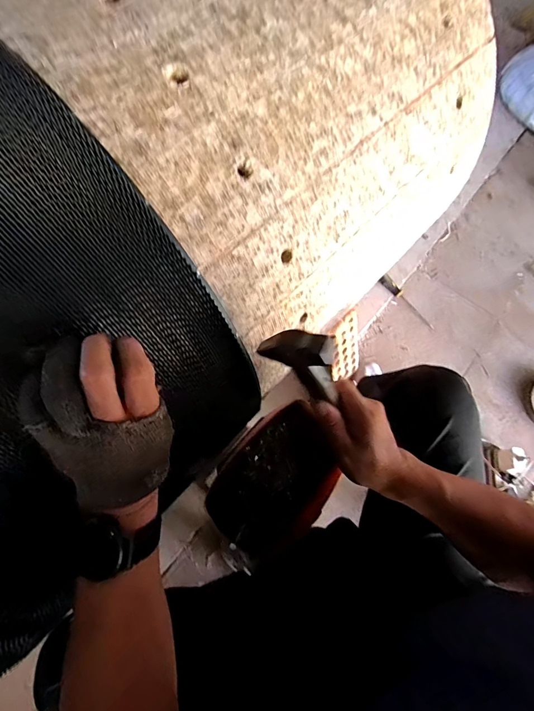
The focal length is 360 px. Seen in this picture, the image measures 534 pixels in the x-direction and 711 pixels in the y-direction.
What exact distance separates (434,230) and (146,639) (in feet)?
4.25

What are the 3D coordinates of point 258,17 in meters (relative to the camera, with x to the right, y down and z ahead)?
(-0.008, -0.326, 0.348)

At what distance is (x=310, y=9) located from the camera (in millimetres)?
372

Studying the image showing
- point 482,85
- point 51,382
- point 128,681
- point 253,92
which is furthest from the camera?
point 482,85

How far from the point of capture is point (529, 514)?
1.272 ft

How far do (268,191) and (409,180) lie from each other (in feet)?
0.84

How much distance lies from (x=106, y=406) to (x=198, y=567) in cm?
73.7

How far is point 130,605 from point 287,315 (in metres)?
0.32

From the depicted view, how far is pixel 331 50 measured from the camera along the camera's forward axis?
0.38 m

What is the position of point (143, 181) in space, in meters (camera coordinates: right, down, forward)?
(-0.103, -0.145, 0.301)

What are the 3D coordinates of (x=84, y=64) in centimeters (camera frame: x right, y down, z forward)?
(-14.7, -23.4, 29.0)

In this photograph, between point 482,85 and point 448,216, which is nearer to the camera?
point 482,85

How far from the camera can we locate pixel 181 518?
2.745 feet

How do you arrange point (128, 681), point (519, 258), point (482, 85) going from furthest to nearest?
point (519, 258)
point (482, 85)
point (128, 681)

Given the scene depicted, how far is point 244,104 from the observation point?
339 millimetres

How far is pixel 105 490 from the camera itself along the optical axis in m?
0.27

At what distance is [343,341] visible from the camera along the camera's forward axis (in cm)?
84.6

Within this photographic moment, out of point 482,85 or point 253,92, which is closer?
point 253,92

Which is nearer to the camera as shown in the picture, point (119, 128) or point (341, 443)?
point (119, 128)

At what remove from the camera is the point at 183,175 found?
1.035ft

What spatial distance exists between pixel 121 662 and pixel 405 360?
97.9 centimetres

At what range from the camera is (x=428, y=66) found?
1.497ft

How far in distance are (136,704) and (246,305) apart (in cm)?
33.6
